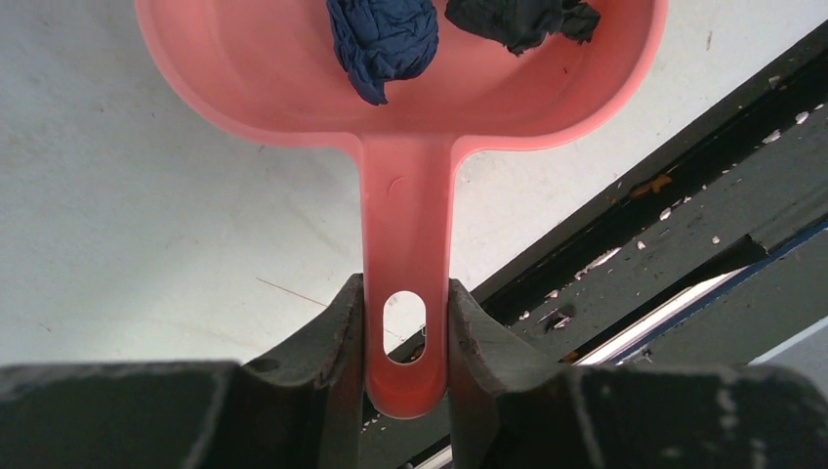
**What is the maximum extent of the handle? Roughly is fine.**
Around 78 millimetres.

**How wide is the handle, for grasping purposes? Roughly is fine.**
Around 24 millimetres.

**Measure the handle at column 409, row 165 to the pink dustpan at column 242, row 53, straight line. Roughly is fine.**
Around 66 millimetres.

